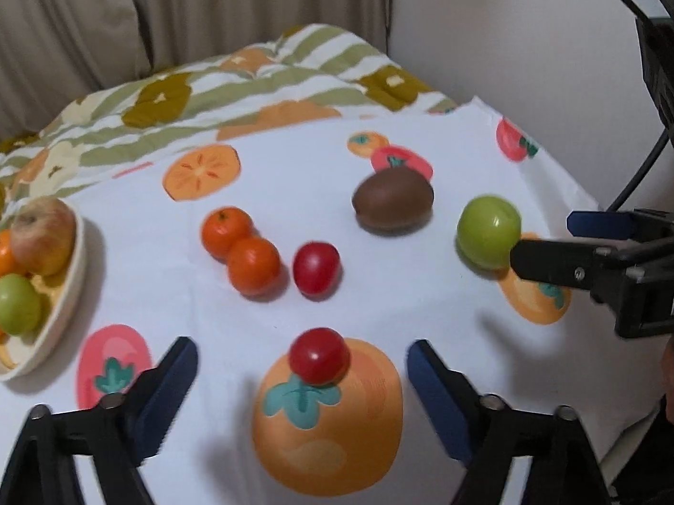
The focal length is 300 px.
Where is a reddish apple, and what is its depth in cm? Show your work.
Position in the image: (317, 268)
Endpoints: (316, 241), (316, 298)
Apparent size = 298 - 241 = 57 px
Real size: about 3.6 cm
Depth = focal length * real size / apparent size = 300 * 3.6 / 57 = 18.9 cm
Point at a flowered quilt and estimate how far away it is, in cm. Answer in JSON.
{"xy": [320, 71], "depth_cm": 68.1}
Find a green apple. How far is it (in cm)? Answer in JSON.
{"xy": [490, 222], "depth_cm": 16.6}
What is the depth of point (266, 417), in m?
0.152
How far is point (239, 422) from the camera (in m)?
0.151
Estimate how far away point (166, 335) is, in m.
0.183
